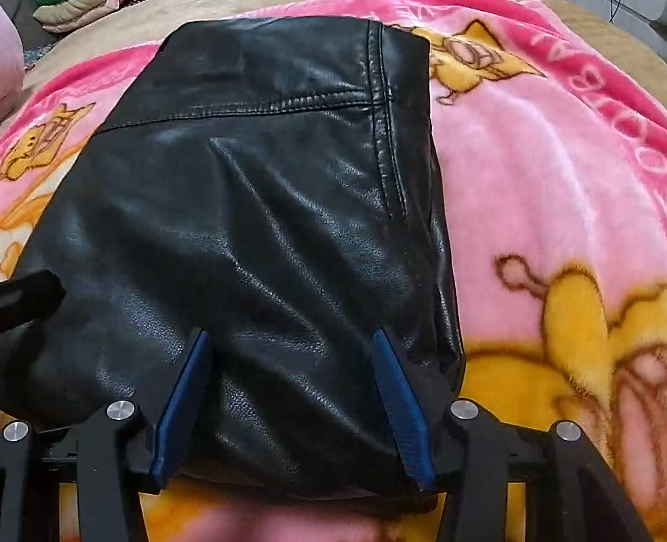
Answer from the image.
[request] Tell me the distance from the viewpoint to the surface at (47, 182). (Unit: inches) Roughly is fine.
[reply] 12 in
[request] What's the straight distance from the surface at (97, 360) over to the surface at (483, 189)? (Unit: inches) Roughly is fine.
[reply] 9 in
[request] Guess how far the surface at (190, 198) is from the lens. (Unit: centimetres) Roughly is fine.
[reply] 14 cm
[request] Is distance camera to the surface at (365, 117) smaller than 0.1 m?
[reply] nope
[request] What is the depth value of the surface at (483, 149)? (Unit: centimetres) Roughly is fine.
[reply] 24 cm
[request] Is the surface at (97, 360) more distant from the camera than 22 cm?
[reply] nope
